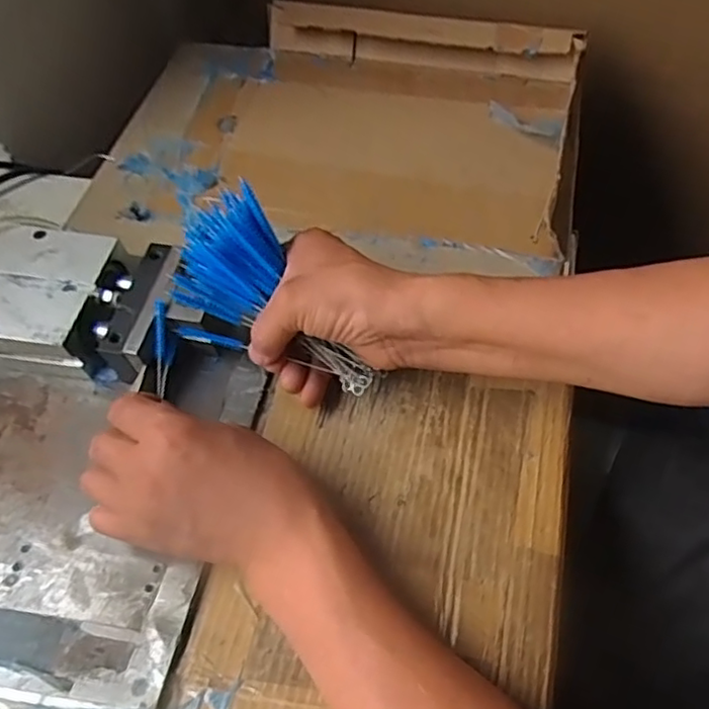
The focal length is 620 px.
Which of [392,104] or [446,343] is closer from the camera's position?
[446,343]

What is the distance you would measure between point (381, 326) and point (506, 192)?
24.7cm

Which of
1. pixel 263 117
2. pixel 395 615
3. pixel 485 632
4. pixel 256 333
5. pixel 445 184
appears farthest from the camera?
pixel 263 117

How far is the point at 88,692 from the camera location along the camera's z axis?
0.337 meters

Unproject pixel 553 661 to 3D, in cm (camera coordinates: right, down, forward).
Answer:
(11.4, 17.6, 31.8)

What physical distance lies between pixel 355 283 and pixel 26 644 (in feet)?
0.908

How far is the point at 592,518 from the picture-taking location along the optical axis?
452 mm

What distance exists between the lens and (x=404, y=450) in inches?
16.21

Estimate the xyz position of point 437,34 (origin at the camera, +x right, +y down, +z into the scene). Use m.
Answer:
(0.088, -0.300, 0.657)

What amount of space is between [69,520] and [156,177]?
1.048ft

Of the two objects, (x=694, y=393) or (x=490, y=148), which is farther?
(x=490, y=148)

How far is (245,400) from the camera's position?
1.449ft

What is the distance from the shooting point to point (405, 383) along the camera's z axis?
445 mm

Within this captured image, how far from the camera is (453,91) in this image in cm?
65.4

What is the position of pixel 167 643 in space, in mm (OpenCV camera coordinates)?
(-105, 165, 347)

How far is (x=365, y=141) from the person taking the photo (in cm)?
60.6

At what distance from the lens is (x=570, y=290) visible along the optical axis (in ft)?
1.160

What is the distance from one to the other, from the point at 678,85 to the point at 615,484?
506 mm

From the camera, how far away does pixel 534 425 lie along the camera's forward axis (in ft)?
1.360

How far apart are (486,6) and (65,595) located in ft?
2.260

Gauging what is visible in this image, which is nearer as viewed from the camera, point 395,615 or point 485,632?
point 395,615

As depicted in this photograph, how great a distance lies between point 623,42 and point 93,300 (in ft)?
1.960

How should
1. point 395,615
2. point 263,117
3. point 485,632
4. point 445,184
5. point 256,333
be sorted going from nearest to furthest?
point 395,615 → point 485,632 → point 256,333 → point 445,184 → point 263,117
